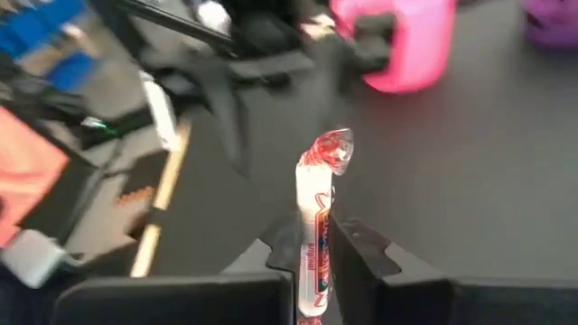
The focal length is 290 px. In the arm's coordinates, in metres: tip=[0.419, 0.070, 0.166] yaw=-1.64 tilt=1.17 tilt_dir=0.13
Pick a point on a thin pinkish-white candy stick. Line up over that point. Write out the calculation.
Thin pinkish-white candy stick: at (315, 208)
Where the gripper would land: (319, 214)
Offset right in the image ≈ 0.002 m
Offset up in the image ≈ -0.004 m
Image right, in the arm's axes = (cos(yaw), sin(yaw)) = (cos(-1.64), sin(-1.64)) = (-0.069, -0.998)
Image up, in the arm's axes = (-sin(yaw), cos(yaw)) = (0.998, -0.069)
Move = offset right × image right + offset up × image up = 0.002 × (-0.069, -0.998) + (-0.004) × (0.998, -0.069) = (-0.004, -0.002) m
Goal = tip + move = (0.419, 0.070) + (-0.004, -0.002) = (0.415, 0.068) m
Length of the move = √((-0.004)² + (-0.002)²) = 0.004 m
Already lined up (within 0.02 m)? 0.004 < 0.02, so yes
